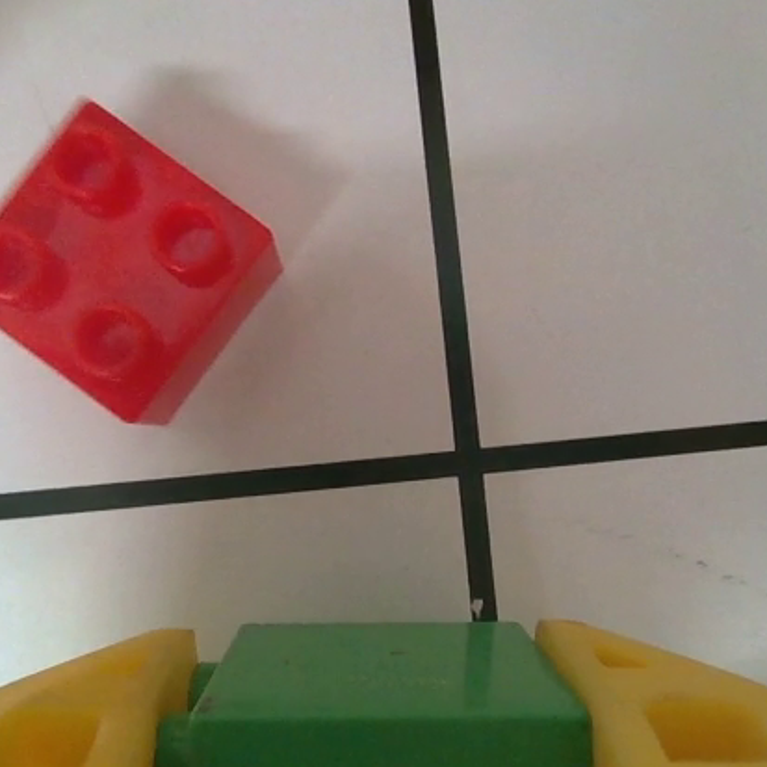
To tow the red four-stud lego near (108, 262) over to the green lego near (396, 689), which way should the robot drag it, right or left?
Right.
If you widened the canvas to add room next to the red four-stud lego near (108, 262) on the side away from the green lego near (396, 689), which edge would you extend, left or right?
Left.
